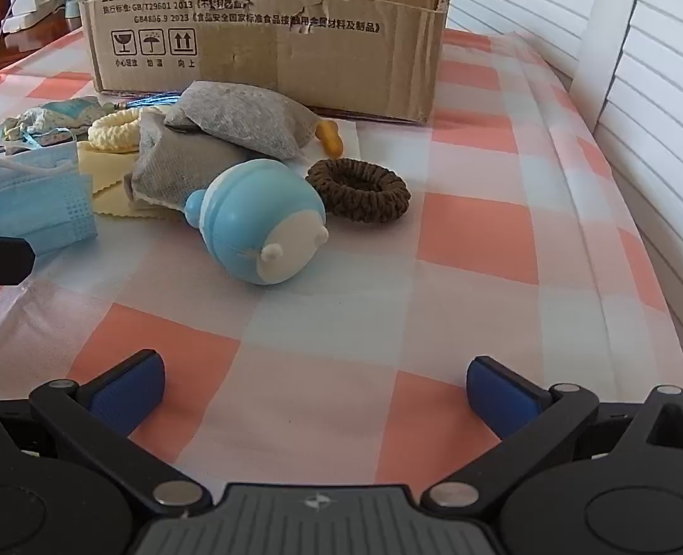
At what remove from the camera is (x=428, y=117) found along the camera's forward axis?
0.912 ft

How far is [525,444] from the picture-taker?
0.231 feet

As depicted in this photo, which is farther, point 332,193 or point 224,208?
point 332,193

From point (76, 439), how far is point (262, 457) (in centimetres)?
7.4

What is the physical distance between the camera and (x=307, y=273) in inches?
7.39

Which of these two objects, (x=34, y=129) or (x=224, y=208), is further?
(x=34, y=129)

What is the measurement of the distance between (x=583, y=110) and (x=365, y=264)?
13.13 inches

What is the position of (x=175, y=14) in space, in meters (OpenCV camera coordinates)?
(-0.105, -0.167, 0.252)

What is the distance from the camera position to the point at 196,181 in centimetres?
19.8

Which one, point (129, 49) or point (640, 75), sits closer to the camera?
point (129, 49)

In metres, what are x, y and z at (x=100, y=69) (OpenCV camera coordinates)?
(-0.177, -0.152, 0.289)

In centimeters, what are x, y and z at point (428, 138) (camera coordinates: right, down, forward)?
(5.4, -8.5, 27.7)

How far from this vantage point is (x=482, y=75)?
1.211ft

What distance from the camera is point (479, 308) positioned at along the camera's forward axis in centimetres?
17.9

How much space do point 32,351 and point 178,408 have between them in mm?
65

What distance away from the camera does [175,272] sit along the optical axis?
0.18 metres

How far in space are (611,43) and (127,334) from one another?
429mm

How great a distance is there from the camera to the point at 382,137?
0.27 m

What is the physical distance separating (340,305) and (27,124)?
0.23m

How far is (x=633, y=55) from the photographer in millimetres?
311

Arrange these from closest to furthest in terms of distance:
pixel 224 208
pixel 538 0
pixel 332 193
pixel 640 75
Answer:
pixel 224 208, pixel 332 193, pixel 640 75, pixel 538 0

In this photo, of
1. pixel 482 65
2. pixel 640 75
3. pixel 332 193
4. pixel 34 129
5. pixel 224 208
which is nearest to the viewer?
pixel 224 208
